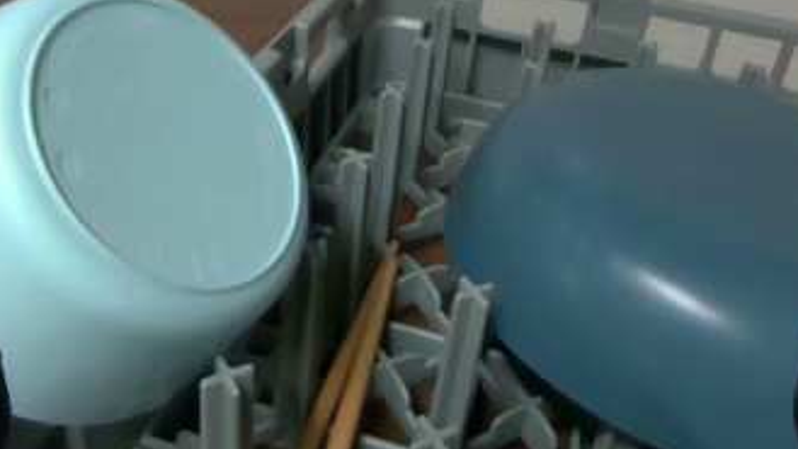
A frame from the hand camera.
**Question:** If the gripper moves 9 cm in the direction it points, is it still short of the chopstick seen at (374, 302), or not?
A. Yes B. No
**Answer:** A

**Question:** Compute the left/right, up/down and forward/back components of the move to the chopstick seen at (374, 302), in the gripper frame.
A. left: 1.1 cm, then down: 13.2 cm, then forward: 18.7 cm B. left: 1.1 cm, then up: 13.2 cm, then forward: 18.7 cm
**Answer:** A

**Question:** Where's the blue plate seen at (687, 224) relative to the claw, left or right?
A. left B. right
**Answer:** B

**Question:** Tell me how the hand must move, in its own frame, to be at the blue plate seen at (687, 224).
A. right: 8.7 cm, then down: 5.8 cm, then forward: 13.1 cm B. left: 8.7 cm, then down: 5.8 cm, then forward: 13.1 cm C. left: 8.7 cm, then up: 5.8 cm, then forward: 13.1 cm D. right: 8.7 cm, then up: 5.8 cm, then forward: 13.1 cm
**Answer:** A

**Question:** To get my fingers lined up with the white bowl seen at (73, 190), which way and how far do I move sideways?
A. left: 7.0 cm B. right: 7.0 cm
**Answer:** A

